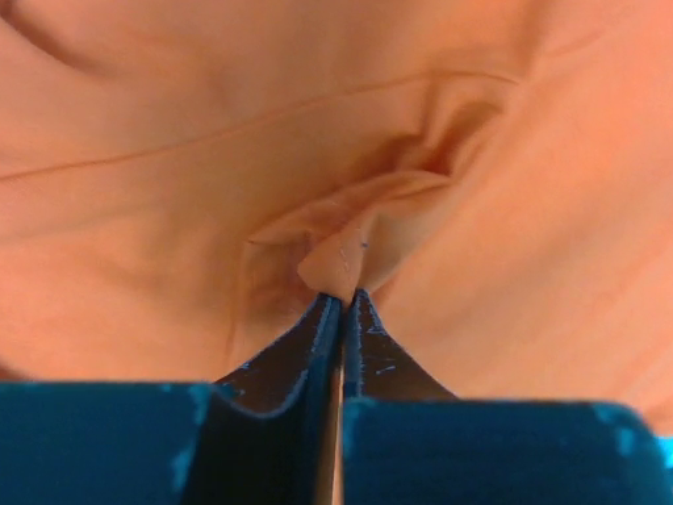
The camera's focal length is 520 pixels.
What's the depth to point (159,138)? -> 0.126 m.
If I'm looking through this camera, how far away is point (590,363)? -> 0.229 m.
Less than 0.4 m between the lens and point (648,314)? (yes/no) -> Yes.
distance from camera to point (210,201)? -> 0.139 m.
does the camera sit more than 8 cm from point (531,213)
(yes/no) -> Yes.
